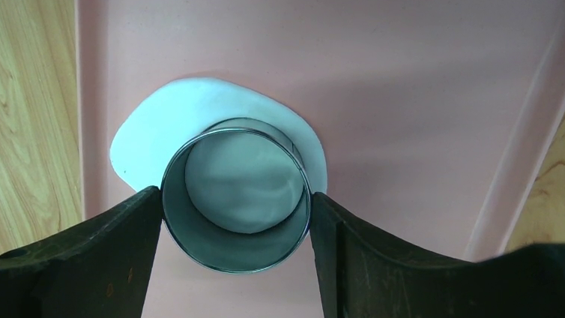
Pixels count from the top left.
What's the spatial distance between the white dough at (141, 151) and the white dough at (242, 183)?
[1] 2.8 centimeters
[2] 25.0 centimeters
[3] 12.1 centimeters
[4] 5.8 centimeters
4
